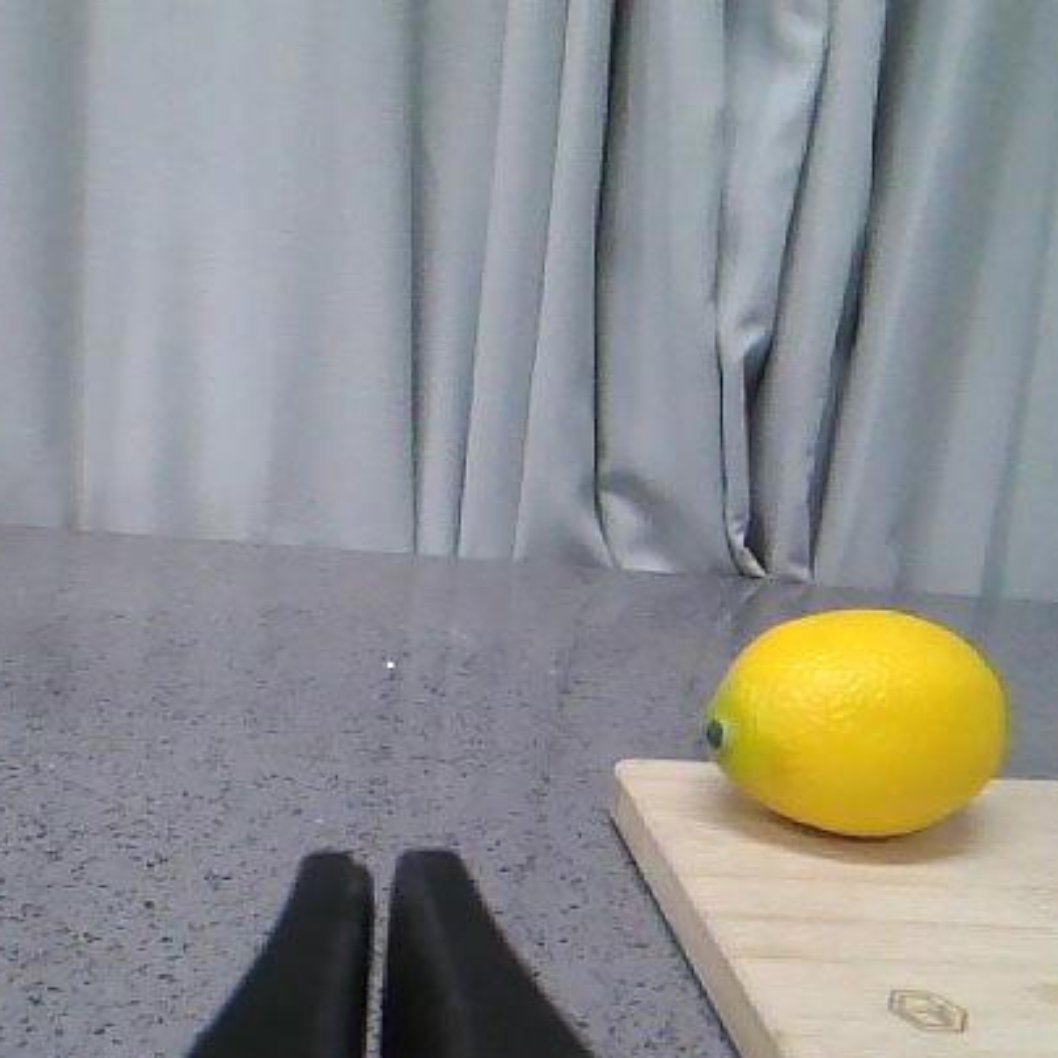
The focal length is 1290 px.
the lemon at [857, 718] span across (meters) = 0.080
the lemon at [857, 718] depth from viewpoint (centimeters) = 35.6
